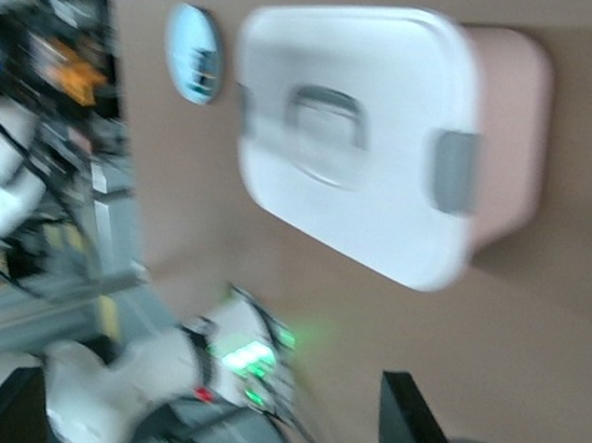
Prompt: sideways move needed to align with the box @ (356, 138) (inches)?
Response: right by 4.2 inches

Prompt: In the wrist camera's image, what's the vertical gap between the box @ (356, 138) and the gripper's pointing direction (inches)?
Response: up by 2.1 inches

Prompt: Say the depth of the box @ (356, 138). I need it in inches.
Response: 20.7 inches

